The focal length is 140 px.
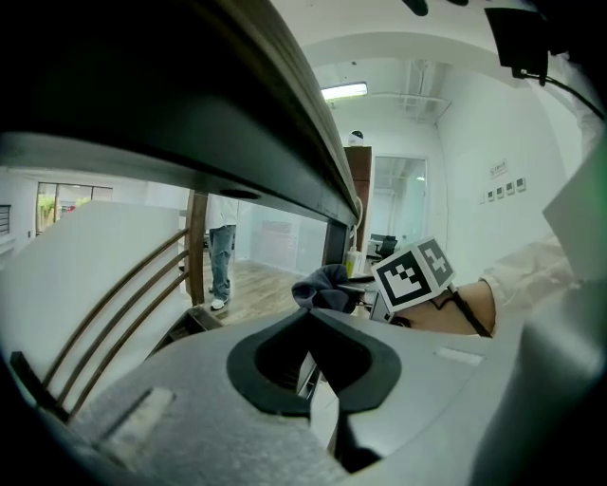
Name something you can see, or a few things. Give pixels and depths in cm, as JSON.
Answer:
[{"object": "cloth", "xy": [321, 284], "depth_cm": 26.4}]

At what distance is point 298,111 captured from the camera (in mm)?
67

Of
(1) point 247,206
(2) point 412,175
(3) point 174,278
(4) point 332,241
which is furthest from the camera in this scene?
(1) point 247,206

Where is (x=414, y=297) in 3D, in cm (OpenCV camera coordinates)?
(12.4, 6.7, 13.7)

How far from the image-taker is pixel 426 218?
187.2 cm

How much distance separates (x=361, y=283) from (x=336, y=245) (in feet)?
0.315

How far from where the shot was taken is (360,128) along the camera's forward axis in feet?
7.260

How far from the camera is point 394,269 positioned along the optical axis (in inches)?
6.35

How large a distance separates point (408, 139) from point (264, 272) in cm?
354.5

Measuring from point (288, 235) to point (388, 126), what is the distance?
283.1cm

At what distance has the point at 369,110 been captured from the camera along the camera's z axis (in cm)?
209.4

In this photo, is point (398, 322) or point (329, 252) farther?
point (329, 252)

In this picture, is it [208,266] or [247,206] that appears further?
[247,206]

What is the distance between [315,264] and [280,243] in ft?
2.864

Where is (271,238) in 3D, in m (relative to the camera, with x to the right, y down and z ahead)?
(-0.764, -0.010, 3.086)

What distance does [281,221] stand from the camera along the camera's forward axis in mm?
2979

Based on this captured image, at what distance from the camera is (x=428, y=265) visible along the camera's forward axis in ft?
0.437

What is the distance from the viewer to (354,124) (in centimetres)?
224.9
